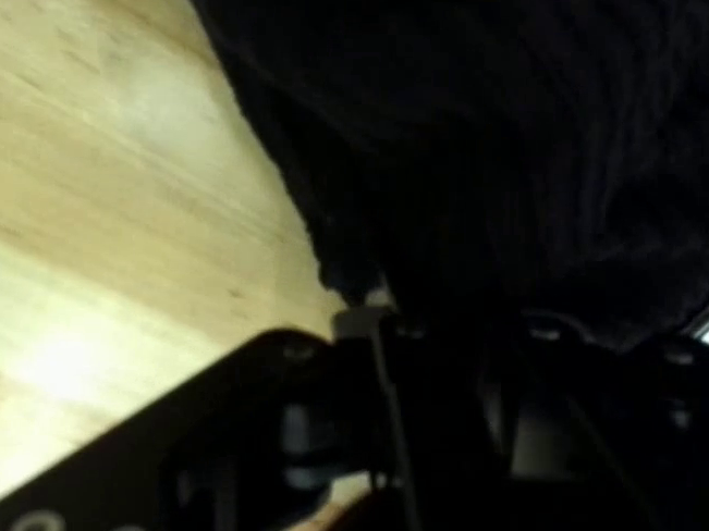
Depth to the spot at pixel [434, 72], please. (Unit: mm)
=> around 150 mm
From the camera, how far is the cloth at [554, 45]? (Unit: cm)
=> around 15.3 cm
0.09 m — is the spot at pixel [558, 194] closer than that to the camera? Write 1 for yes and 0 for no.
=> 0
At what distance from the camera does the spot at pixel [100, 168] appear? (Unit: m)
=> around 0.172 m
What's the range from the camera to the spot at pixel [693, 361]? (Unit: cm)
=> around 12.5 cm
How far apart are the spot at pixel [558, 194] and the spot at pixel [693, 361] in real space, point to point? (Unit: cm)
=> around 4.4 cm
